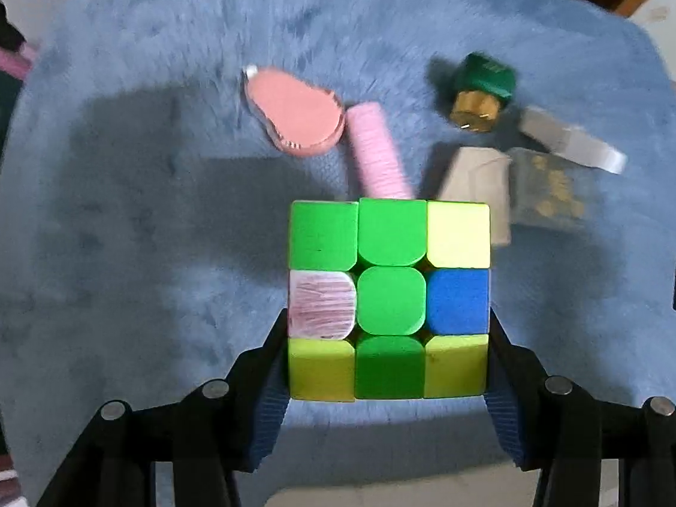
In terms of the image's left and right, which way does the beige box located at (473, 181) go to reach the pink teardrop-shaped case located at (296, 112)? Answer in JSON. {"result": "left"}
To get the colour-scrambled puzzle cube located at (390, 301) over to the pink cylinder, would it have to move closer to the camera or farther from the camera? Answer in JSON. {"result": "farther"}
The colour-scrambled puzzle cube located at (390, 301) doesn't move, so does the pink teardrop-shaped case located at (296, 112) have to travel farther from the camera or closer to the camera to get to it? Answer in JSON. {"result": "closer"}
